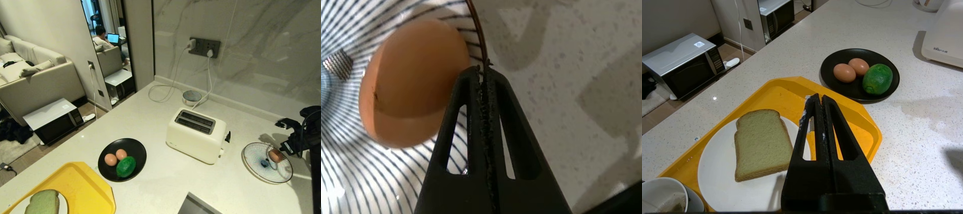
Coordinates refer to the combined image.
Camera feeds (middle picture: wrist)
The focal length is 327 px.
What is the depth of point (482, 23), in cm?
16.2
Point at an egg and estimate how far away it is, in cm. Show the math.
Location: (411, 83)
Opposite edges: (380, 144), (440, 20)
Size in pixels = √((440 - 380)² + (144 - 20)²) = 138 px
True size ≈ 5.6 cm
Depth = focal length · true size / size in pixels = 327 · 5.6 / 138 = 13.3 cm
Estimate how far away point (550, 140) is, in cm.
19.1
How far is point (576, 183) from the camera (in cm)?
20.4
